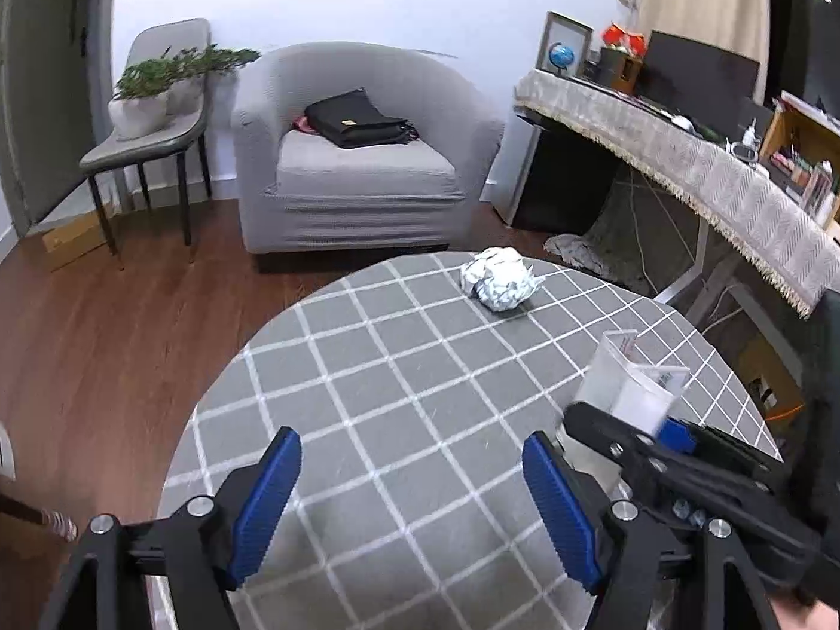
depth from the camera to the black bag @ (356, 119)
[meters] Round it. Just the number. 0.98
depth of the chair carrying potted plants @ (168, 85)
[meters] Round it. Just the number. 0.75
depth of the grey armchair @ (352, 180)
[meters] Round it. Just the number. 0.87
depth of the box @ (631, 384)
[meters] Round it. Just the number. 0.14
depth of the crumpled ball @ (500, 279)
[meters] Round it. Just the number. 0.26
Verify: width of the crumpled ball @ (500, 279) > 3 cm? yes
